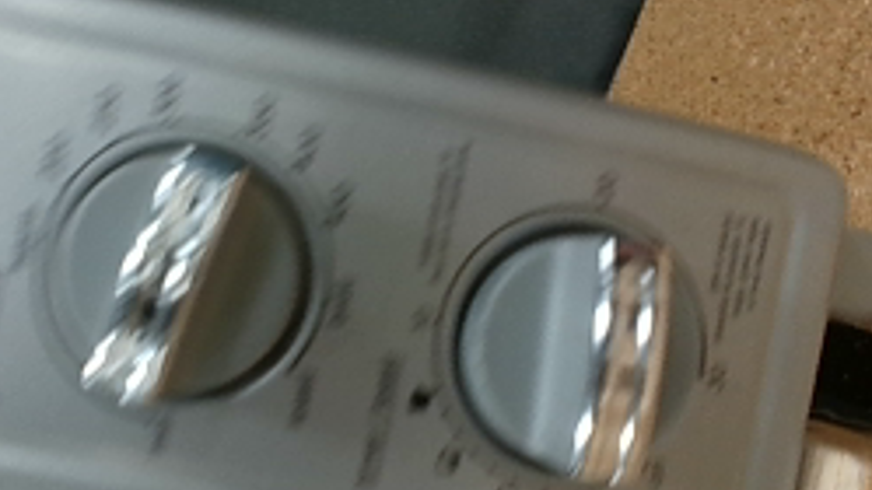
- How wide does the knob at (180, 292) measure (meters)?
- Roughly 0.04 m.
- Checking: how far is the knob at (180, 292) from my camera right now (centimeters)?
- About 14 cm.
